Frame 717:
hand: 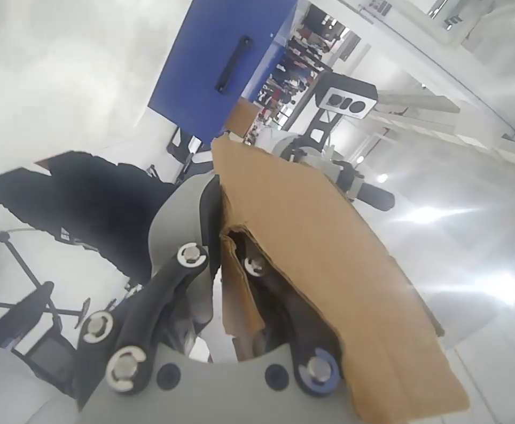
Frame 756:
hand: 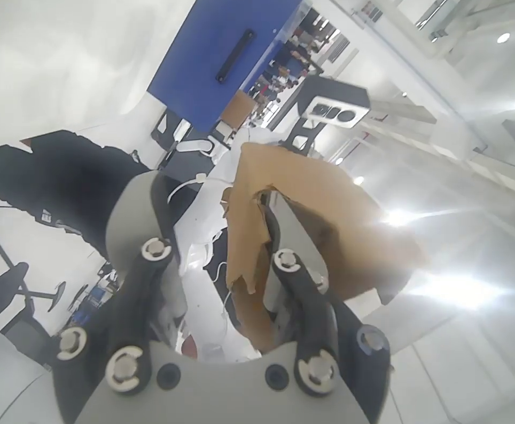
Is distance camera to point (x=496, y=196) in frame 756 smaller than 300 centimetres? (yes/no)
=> no
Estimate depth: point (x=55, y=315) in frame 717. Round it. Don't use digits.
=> one hundred fifty-one centimetres
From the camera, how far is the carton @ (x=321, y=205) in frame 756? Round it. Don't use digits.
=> fifteen centimetres
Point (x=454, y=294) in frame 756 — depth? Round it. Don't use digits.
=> four hundred seventy-four centimetres
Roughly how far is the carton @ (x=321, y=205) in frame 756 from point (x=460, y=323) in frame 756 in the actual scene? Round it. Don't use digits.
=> five hundred seventy-seven centimetres
